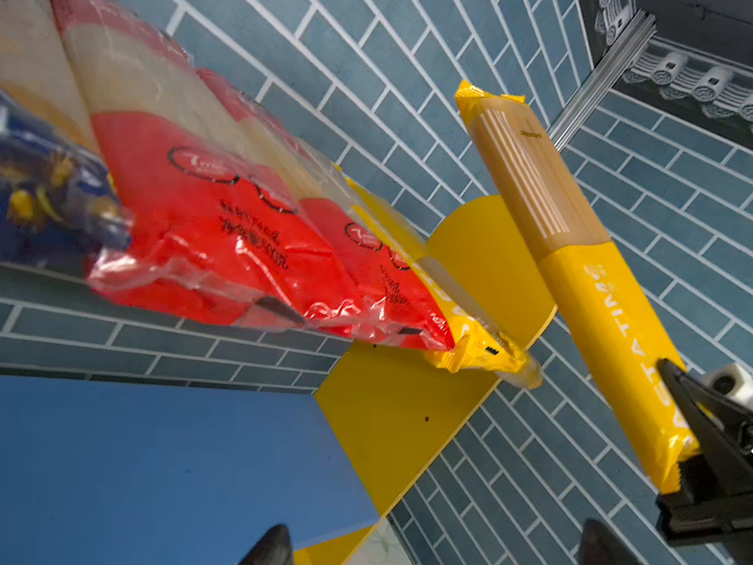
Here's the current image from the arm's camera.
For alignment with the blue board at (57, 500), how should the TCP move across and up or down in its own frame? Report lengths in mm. 273 millimetres to the left, 167 millimetres down
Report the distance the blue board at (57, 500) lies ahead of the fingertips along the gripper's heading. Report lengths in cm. 15.0 centimetres
